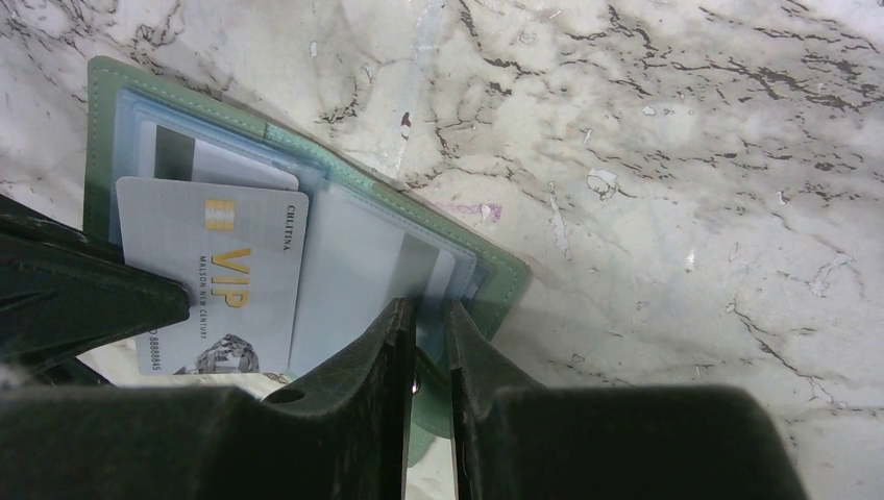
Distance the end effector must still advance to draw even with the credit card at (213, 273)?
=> 1.3 centimeters
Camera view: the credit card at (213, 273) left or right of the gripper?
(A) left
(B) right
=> A
